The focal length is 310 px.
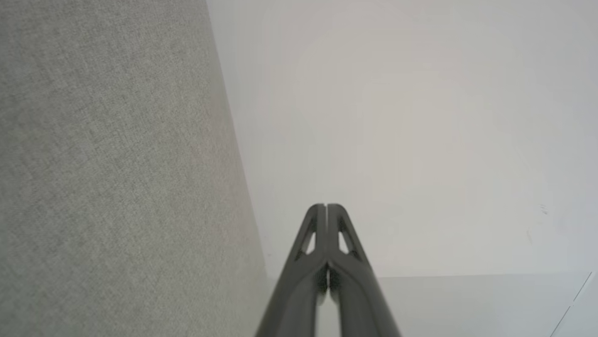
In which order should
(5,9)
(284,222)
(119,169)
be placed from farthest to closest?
(284,222) > (119,169) > (5,9)

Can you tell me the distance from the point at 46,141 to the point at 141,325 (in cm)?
13.7

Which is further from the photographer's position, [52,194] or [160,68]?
[160,68]

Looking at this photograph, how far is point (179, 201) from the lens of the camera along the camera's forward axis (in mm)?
271

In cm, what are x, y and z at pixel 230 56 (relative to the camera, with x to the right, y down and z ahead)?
(-12.0, -19.7, 55.5)

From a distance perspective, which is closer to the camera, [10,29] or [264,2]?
[10,29]

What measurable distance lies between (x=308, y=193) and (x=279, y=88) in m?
0.242

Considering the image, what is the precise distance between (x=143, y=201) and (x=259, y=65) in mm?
392

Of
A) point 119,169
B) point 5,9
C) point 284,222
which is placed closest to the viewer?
point 5,9

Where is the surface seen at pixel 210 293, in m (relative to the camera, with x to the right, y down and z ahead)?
(-0.088, 0.126, 0.324)

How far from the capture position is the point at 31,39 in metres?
0.151

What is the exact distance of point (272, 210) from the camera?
0.725m

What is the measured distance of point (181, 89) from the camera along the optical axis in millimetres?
283

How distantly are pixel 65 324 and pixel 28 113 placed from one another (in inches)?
4.18

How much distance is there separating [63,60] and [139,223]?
10.8 cm

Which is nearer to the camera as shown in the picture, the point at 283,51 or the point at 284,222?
the point at 283,51

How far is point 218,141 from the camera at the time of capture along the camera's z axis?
0.361m

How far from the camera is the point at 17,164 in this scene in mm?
146

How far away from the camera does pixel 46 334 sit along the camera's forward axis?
0.515ft

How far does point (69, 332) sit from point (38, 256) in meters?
0.046

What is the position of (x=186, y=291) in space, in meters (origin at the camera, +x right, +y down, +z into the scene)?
(-0.096, 0.106, 0.277)

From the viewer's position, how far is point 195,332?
29.2 cm

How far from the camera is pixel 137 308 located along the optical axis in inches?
8.55
